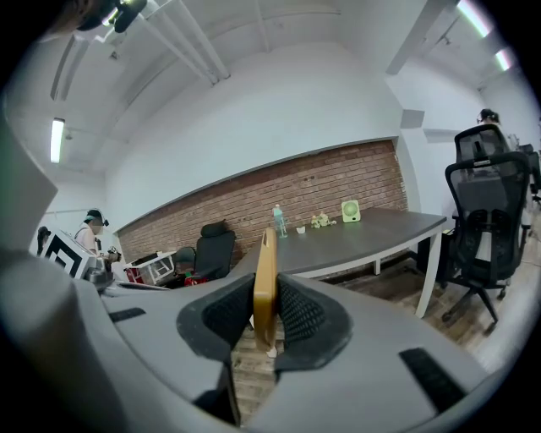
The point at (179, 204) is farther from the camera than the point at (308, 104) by 512 mm.
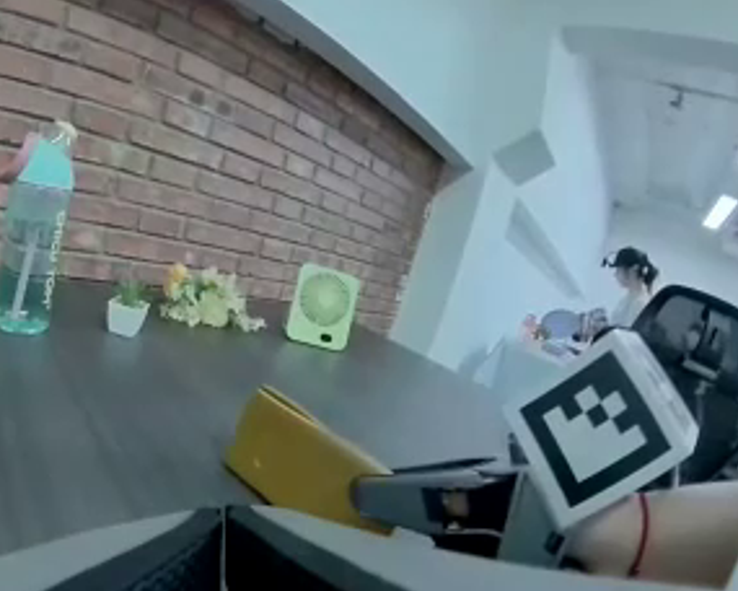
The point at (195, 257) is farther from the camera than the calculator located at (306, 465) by 586 mm.
